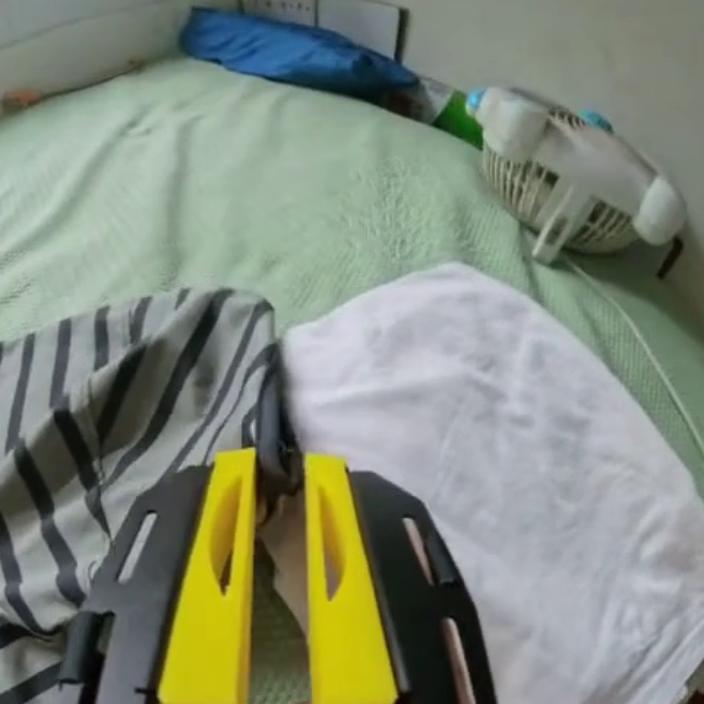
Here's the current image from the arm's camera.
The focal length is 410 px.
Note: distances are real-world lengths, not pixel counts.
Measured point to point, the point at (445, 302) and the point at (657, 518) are 205mm apart.
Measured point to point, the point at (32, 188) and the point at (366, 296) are 520mm apart.
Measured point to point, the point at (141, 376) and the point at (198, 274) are 146mm apart.
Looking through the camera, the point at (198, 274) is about 346mm away.
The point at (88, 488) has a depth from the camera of 195mm.
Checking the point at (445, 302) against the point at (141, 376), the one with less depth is the point at (141, 376).
